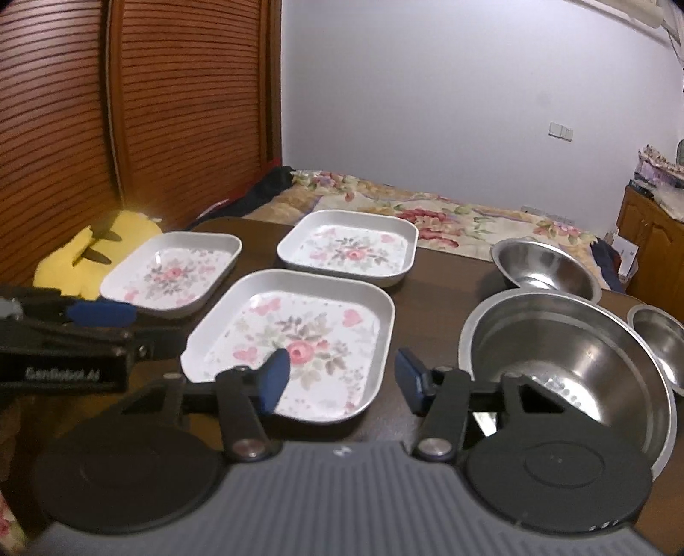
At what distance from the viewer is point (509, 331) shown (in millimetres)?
206

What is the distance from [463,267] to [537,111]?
1830mm

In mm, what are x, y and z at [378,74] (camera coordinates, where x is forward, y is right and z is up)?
(1690, 211, 1316)

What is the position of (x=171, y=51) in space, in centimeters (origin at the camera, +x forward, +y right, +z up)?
(61.8, -49.6, 65.8)

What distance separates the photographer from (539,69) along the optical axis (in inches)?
51.37

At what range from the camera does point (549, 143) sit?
1.521 m

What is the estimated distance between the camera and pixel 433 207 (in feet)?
4.004

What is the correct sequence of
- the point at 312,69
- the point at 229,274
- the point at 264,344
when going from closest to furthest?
1. the point at 264,344
2. the point at 229,274
3. the point at 312,69

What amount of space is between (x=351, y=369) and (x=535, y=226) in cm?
121.8

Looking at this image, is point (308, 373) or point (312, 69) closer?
point (308, 373)

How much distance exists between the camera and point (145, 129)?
658 mm

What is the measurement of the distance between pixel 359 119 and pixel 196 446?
2.154 m

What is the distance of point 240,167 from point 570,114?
1.895 meters

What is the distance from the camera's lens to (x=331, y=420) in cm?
17.1

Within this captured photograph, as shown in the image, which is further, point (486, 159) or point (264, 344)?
point (486, 159)

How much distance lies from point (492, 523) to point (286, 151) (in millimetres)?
2428

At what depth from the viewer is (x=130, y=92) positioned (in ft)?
1.833

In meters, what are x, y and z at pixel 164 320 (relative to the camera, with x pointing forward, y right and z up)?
(0.249, -0.161, -0.035)

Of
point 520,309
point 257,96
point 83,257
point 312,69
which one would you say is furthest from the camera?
point 312,69

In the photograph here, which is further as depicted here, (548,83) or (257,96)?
(548,83)

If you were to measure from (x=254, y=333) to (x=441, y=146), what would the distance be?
75.95 inches

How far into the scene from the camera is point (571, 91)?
4.205 ft

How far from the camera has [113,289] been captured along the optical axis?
0.866ft
